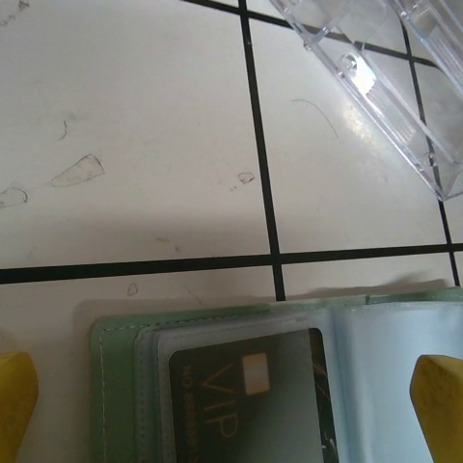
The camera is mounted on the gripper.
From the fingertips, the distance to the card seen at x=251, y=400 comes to 2.3 cm.
